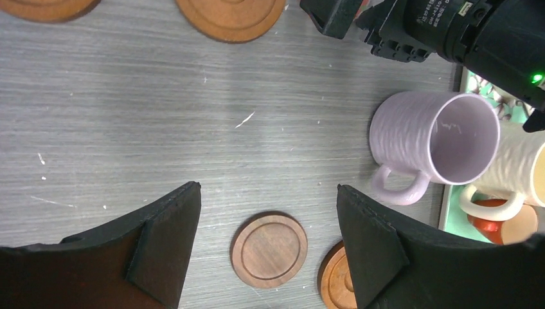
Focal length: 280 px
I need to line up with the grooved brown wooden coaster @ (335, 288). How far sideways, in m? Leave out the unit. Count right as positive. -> 0.081
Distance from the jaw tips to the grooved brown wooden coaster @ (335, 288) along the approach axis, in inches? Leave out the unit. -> 0.5
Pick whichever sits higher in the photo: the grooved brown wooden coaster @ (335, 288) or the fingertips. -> the fingertips
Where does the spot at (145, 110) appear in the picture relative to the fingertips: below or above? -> above
